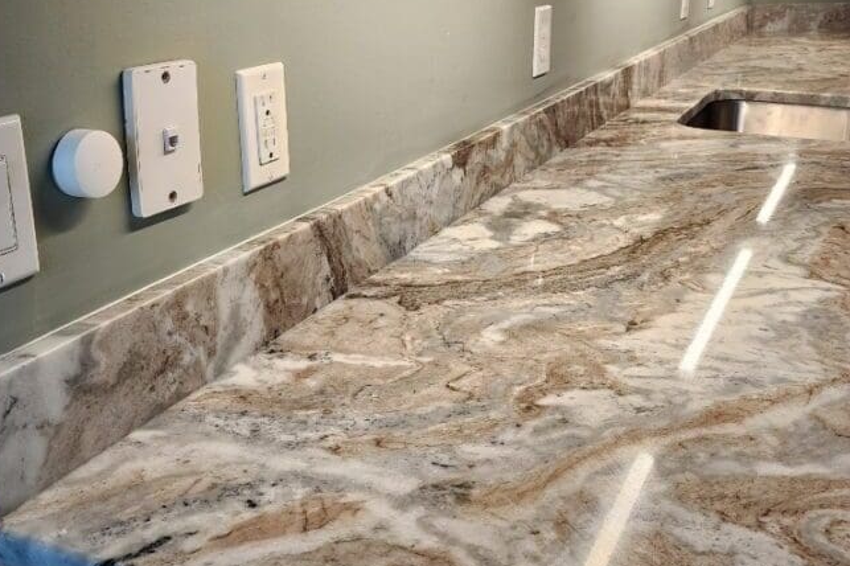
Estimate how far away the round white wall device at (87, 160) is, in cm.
67.9
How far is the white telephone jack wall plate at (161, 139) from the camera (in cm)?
75.7
